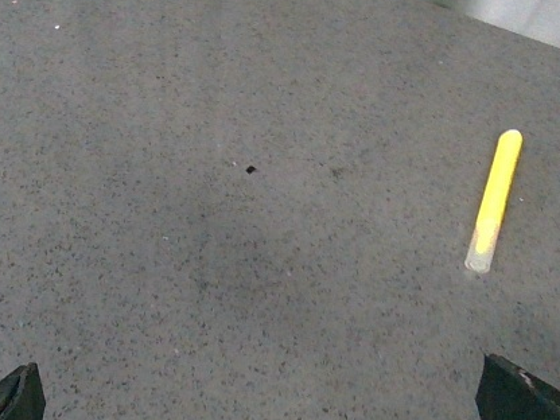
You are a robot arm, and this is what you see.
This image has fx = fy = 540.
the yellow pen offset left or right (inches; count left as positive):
-7.6
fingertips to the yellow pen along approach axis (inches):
10.3
